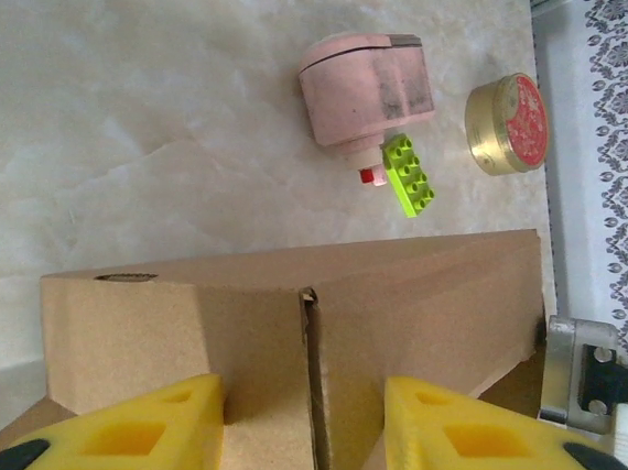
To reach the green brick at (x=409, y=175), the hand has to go right.
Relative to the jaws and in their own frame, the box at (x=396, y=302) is 2 cm right, 2 cm up and 1 cm forward.
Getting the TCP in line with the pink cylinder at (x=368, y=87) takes 4 cm right and 4 cm up.
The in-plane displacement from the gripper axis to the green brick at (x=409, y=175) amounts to 9 cm right and 4 cm down.
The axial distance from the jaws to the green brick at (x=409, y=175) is 27 cm.
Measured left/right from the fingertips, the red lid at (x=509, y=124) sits 20 cm right.
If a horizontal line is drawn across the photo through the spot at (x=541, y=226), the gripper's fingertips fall below it.
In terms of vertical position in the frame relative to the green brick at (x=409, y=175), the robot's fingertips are further down.
